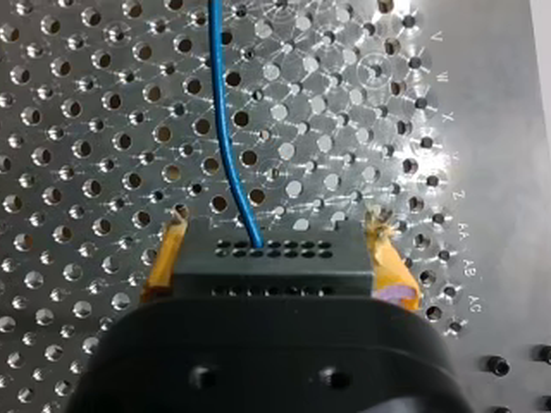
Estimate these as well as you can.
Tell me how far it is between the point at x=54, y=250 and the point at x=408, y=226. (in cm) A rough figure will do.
Around 19 cm, point to point.
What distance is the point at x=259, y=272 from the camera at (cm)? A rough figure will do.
The depth is 10 cm.
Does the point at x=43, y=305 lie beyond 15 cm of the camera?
yes
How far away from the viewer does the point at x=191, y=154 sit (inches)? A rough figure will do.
Roughly 11 in from the viewpoint.
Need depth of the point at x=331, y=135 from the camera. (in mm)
Roughly 278 mm.
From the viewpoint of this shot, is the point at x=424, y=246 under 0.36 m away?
yes
